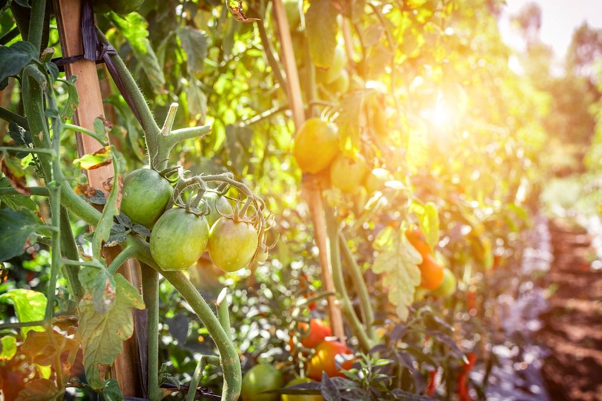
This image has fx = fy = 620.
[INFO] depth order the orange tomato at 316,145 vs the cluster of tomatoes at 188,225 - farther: the orange tomato
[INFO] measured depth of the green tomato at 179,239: 0.519 m
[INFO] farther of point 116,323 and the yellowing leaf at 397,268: the yellowing leaf at 397,268
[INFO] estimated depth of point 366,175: 0.881 m
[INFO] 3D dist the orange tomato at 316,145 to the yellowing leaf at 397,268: 0.204 m
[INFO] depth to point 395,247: 0.841 m
